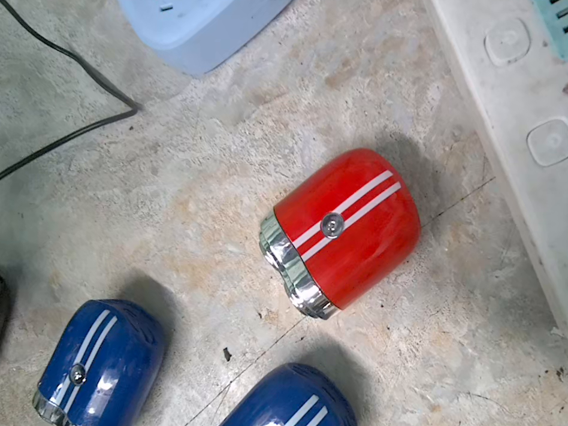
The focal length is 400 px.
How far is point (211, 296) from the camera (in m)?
0.225
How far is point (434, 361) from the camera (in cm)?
19.2
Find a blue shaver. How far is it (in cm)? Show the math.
Position in the image: (105, 360)
Endpoints: (54, 351), (147, 396)
Span in pixels = √((147 − 54)² + (396 − 351)²) = 103 px
Actual span ≈ 5.4 cm
Distance from the camera = focal length × actual span ÷ span in pixels = 400 × 5.4 ÷ 103 = 21.0 cm
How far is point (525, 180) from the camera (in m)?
0.159
